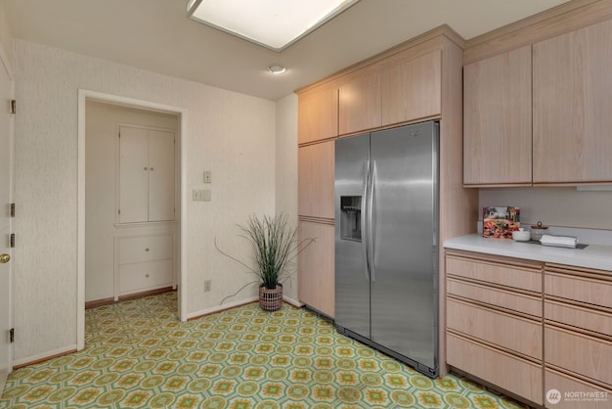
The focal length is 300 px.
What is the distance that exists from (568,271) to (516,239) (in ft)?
1.70

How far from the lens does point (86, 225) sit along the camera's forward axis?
3.42m

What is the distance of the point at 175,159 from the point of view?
13.2 feet

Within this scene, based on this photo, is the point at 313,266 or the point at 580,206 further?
the point at 313,266

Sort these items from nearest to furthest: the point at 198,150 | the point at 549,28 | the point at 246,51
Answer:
the point at 549,28, the point at 246,51, the point at 198,150

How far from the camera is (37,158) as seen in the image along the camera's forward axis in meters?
2.29

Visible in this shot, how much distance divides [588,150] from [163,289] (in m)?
4.37

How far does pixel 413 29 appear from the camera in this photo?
2.05 meters

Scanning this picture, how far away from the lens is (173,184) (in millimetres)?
4020

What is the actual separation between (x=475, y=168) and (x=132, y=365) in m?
2.93

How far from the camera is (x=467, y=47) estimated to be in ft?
7.38

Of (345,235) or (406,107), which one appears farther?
(345,235)

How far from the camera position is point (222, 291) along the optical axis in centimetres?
332

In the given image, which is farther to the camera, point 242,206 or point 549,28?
point 242,206

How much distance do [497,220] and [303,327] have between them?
1912 millimetres

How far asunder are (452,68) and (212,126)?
2295mm

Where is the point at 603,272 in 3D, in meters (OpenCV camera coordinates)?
(1.49, 0.34, 1.51)

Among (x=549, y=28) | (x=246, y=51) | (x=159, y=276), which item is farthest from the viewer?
(x=159, y=276)

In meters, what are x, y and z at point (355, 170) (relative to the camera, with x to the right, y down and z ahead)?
(0.42, -0.29, 2.58)

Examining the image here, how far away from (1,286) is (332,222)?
94.3 inches

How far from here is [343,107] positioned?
276cm

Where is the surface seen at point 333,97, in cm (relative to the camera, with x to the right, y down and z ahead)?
(26, -101, 287)

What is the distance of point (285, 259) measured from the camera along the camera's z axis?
347 centimetres
